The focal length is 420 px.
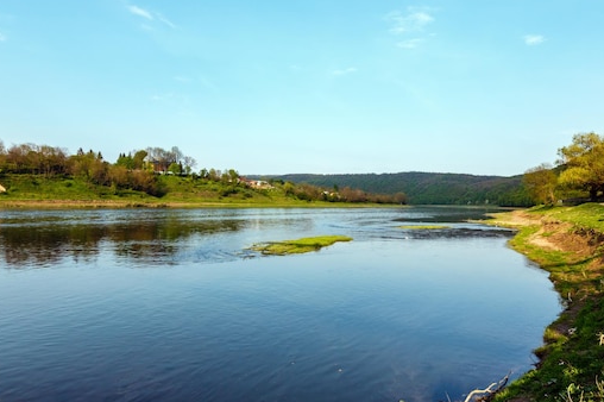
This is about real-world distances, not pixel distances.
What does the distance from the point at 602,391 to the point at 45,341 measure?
22.6m

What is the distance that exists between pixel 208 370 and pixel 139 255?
36.1m

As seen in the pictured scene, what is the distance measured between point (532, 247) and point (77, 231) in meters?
72.5

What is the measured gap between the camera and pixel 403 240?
72.3m

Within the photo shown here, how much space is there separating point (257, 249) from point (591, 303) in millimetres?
40157

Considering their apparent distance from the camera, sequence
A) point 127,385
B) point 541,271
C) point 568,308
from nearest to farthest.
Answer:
point 127,385
point 568,308
point 541,271

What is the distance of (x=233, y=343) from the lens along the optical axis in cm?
2104

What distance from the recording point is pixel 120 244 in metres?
59.6

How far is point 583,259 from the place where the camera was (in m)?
39.3

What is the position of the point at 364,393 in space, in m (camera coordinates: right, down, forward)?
(2.30, 7.07, 15.74)

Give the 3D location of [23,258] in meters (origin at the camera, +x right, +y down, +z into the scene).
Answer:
(-29.42, 6.08, 45.30)

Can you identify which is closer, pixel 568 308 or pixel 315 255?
pixel 568 308

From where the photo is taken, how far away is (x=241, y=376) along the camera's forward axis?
17.1 metres

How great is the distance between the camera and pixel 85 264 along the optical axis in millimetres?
43186

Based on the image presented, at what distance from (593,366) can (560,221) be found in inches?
2696

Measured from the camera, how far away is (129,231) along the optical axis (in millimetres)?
78918

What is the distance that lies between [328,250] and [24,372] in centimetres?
4403

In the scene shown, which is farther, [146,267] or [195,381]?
[146,267]

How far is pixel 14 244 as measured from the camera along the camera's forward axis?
55.7 meters

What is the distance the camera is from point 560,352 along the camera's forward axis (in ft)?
55.4

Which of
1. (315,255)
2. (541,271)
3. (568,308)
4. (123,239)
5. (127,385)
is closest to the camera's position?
(127,385)

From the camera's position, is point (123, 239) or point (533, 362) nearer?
point (533, 362)

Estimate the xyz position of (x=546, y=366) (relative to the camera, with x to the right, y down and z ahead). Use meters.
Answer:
(8.97, 6.09, 15.61)
